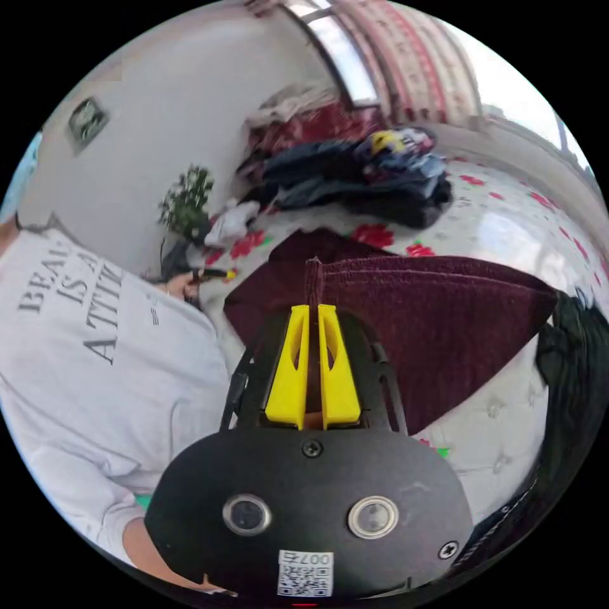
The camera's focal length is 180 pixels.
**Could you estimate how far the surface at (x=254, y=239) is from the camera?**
Approximately 86.3 centimeters.

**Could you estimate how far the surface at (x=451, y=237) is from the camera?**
Approximately 45.0 centimeters.

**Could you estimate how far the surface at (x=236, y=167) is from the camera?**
Approximately 125.4 centimeters.

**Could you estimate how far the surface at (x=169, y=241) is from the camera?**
Approximately 116.6 centimeters.

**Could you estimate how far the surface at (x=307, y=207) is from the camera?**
Approximately 86.4 centimeters.

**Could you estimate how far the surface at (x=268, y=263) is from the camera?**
Approximately 67.2 centimeters.

